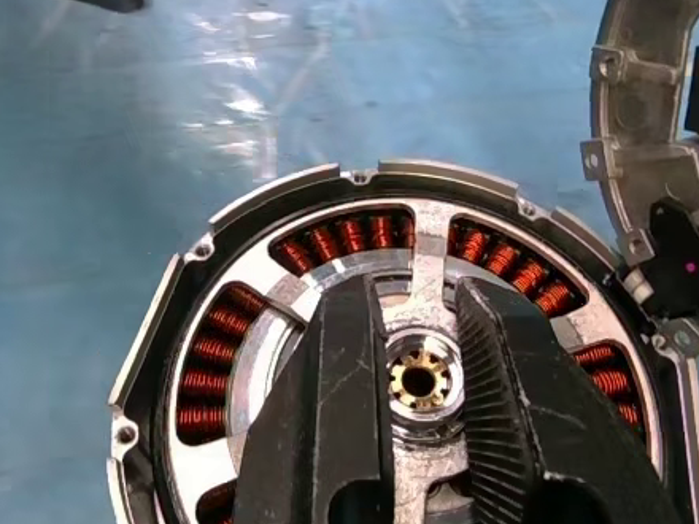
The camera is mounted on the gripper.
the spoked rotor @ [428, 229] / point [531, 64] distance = 11.4 cm.
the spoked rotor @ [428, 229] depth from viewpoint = 11.1 cm.
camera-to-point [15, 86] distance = 17.4 cm.
